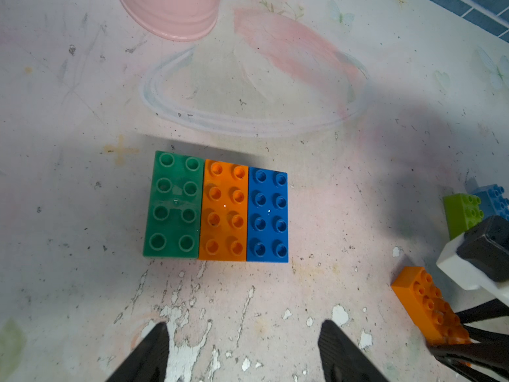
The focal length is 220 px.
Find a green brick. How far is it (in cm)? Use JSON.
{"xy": [173, 204], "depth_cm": 14.0}
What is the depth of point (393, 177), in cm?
26.3
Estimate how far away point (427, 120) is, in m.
0.309
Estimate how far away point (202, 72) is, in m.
0.210
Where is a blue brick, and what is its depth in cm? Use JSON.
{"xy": [267, 215], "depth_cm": 15.9}
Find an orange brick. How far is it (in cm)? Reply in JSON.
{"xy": [224, 211], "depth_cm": 14.9}
